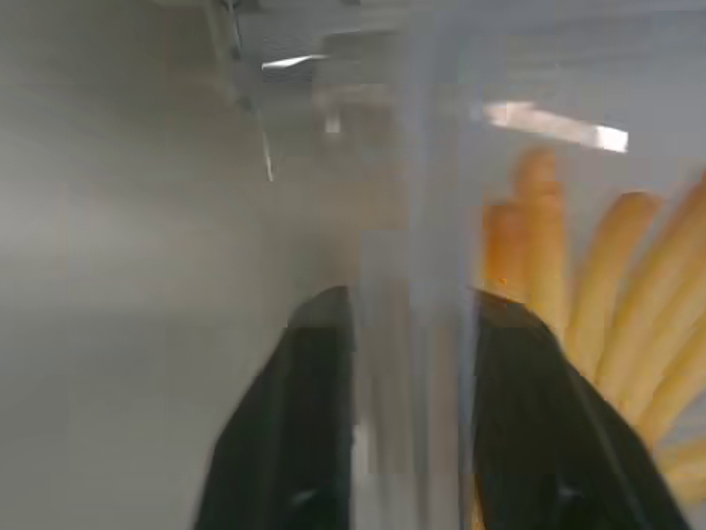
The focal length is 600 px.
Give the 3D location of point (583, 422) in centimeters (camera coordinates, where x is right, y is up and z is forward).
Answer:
(2.5, -1.7, 6.5)

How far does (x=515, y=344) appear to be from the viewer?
0.253ft

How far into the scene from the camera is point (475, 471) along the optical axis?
0.269 feet

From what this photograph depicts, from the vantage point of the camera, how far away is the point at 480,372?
0.082 metres

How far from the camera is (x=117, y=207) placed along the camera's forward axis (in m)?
0.143

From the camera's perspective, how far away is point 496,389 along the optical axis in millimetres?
75

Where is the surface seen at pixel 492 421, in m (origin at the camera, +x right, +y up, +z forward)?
(0.018, -0.020, 0.076)

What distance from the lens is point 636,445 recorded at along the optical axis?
0.065m

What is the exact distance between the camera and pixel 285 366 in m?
0.073

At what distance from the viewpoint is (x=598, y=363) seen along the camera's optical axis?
4.88 inches

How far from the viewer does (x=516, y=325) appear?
81mm
